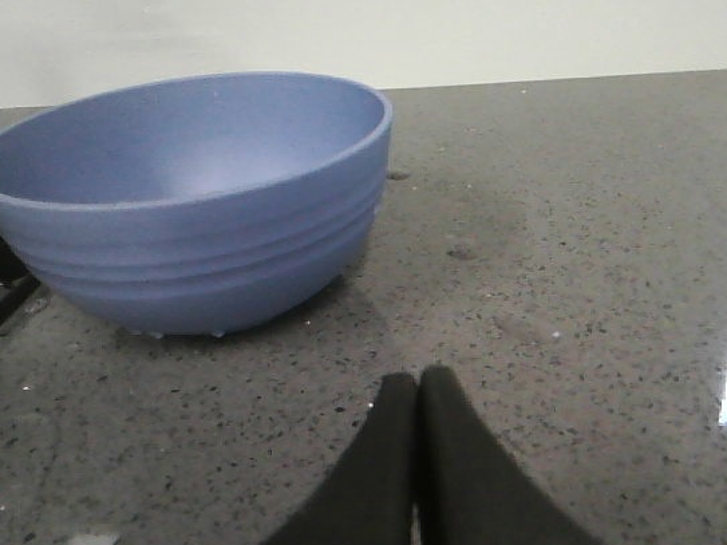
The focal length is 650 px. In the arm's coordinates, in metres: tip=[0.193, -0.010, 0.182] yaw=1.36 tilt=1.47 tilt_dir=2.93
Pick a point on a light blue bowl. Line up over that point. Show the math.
Light blue bowl: at (186, 206)
Spot straight below the gripper: below the picture
Error right in the picture ≈ -0.065 m
Error up in the picture ≈ 0.080 m
Picture right, in the arm's axes = (cos(yaw), sin(yaw)) = (cos(1.36), sin(1.36)) = (0.209, 0.978)
Picture up, in the arm's axes = (-sin(yaw), cos(yaw)) = (-0.978, 0.209)
Move = error right · picture right + error up · picture up = -0.065 · (0.209, 0.978) + 0.080 · (-0.978, 0.209) = (-0.092, -0.047) m
Goal = tip + move = (0.193, -0.010) + (-0.092, -0.047) = (0.101, -0.057) m
Length of the move = √((-0.092)² + (-0.047)²) = 0.103 m
Lined up already (within 0.02 m)? 0.103 ≥ 0.02, so no
